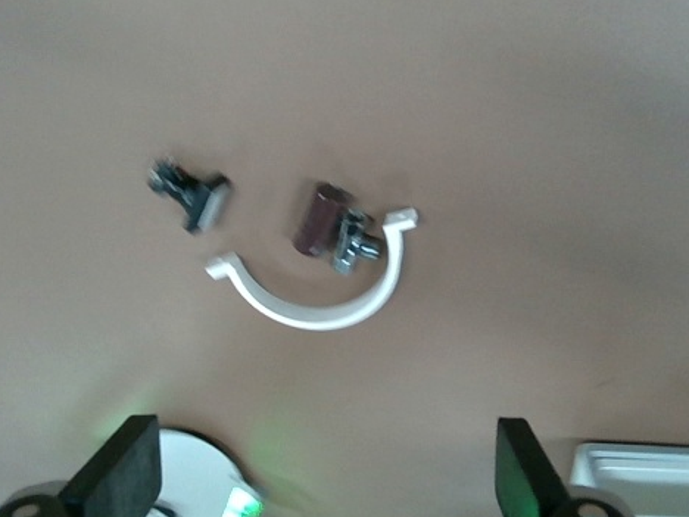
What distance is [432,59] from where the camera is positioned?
0.433 meters

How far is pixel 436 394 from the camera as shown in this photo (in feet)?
1.965

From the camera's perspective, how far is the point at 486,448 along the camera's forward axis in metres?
0.631

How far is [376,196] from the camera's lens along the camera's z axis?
496 mm

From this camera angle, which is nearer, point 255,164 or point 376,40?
point 376,40

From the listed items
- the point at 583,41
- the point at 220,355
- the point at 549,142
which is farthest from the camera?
the point at 220,355

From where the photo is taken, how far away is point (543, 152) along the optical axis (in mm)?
458

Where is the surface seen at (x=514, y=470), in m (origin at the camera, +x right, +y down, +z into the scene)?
(0.040, 0.050, 0.134)

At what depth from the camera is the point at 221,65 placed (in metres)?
0.456

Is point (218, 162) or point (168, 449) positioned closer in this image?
point (218, 162)

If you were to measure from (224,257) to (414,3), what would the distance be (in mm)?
283

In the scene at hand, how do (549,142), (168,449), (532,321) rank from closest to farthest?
(549,142)
(532,321)
(168,449)

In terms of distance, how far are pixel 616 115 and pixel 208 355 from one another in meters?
0.452

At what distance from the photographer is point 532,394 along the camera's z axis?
585 mm

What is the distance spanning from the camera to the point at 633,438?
600mm

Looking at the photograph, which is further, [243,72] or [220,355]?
[220,355]

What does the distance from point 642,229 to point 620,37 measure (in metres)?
0.165

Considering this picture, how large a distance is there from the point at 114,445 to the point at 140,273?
459 millimetres

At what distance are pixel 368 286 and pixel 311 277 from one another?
0.181 ft

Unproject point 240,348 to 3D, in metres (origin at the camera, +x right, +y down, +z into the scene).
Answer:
(-0.108, 0.093, 0.601)

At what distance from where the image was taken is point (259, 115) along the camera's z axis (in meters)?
0.473

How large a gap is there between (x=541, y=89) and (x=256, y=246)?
283mm

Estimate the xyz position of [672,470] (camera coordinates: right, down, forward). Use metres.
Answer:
(0.337, 0.218, 0.581)
